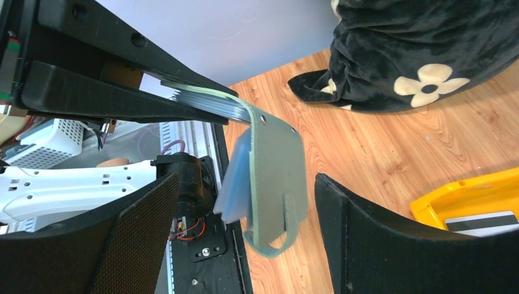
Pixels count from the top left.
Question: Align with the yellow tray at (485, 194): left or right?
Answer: It's right for the yellow tray at (485, 194).

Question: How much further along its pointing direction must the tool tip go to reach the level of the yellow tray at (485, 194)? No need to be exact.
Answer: Something like 103mm.

